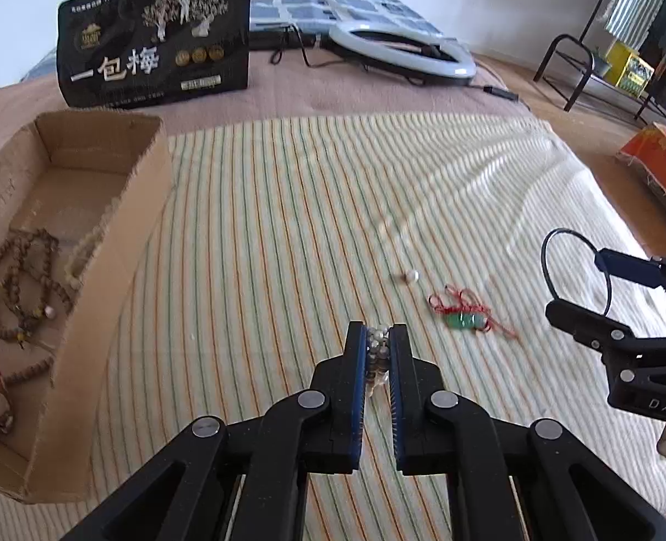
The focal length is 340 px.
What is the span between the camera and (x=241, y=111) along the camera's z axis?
0.323 metres

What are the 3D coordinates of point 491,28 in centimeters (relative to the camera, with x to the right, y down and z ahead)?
(85.1, -135.9, 139.3)

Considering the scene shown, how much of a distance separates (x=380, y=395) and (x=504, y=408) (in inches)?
3.37

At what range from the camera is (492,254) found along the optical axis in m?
0.259

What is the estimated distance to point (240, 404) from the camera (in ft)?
0.574

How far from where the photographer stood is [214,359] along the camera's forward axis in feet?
0.610

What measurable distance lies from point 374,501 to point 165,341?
0.149 m

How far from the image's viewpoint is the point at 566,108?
131.8 cm

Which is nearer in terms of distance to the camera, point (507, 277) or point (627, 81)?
point (507, 277)

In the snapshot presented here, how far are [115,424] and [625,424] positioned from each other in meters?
0.369

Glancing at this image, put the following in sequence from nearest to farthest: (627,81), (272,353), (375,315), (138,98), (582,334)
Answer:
(582,334), (272,353), (375,315), (138,98), (627,81)

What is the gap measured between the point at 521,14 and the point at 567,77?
2.044 ft

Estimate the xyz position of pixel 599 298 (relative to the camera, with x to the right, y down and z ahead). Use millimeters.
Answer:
(252, 32, 252)

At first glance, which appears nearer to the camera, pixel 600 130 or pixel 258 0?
pixel 258 0

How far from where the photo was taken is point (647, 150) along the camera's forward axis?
38.08 inches

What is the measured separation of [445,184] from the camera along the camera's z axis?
292 mm

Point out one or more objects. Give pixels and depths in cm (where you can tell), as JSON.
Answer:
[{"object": "clothes rack", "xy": [649, 10]}, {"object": "bangle", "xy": [549, 235]}, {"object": "cardboard box", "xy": [115, 252], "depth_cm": 16.7}, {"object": "loose pearl", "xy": [410, 276], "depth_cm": 23.1}, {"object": "black snack bag", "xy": [153, 43], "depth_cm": 27.0}, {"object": "ring light", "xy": [406, 50]}]

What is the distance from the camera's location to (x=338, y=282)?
8.86 inches
